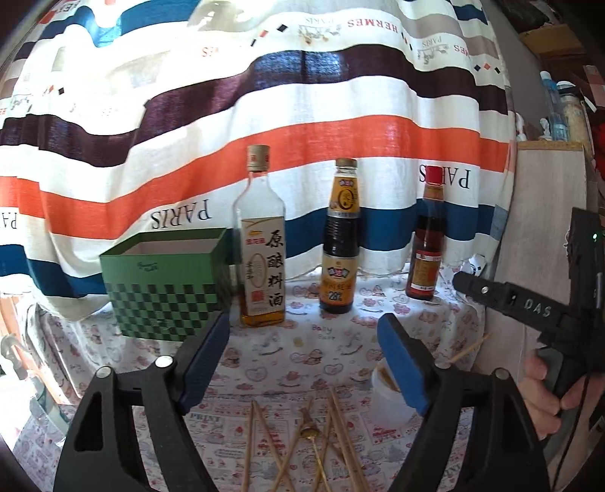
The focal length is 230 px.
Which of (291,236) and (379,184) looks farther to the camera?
(291,236)

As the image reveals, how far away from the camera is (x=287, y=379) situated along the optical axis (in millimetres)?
352

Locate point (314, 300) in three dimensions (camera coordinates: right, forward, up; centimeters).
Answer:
(2.4, 41.7, -8.7)

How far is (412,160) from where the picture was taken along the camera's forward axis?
0.320 metres

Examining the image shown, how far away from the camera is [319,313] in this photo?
37.5 cm

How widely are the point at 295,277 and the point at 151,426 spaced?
0.363 meters

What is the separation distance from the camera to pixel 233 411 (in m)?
0.314

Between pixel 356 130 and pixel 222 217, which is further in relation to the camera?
pixel 222 217

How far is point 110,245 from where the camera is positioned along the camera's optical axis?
11.31 inches

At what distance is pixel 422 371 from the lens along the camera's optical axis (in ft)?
0.230

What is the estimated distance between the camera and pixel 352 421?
11.88 inches

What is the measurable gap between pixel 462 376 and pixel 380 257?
11.68 inches

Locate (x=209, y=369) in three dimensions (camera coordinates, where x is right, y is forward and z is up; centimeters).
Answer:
(-4.0, 8.5, -5.0)

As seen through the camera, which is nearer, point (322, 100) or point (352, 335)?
point (322, 100)

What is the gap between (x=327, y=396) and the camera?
1.187ft

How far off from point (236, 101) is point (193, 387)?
362 mm

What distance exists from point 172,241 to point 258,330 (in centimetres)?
21.2

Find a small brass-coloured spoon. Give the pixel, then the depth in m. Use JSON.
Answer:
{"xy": [310, 435], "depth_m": 0.274}
